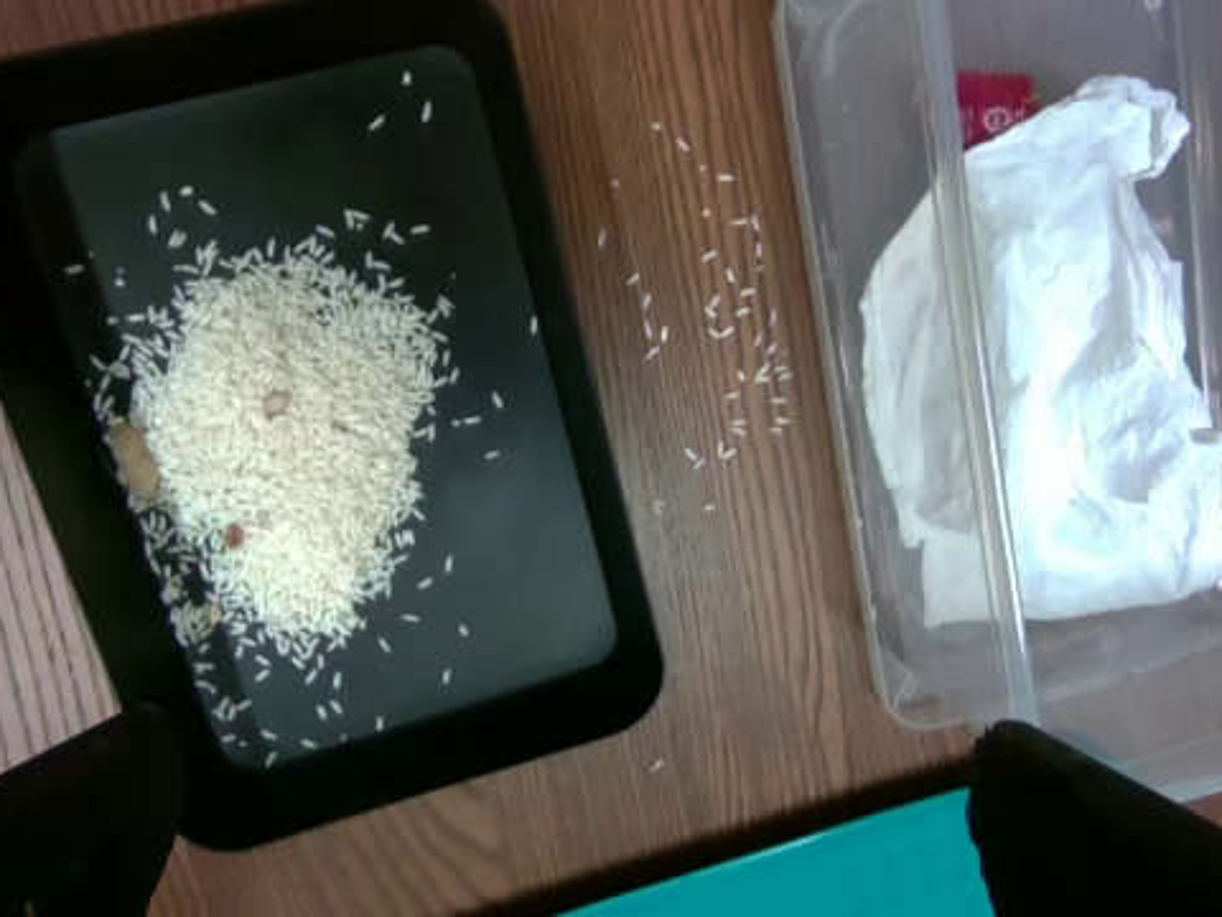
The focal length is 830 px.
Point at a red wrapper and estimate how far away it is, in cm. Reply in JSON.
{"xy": [999, 100], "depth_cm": 29.1}
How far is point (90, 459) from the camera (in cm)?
30.0
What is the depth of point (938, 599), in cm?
35.2
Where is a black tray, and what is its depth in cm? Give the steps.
Position in the image: (225, 103)
Opposite edges: (35, 480), (572, 314)
Span in the image = sqrt((572 - 35)**2 + (480 - 314)**2) = 562 px
Real span ~ 20.7 cm
Distance = focal length * real span / span in the image = 830 * 20.7 / 562 = 30.6 cm
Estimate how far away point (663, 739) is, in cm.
35.7
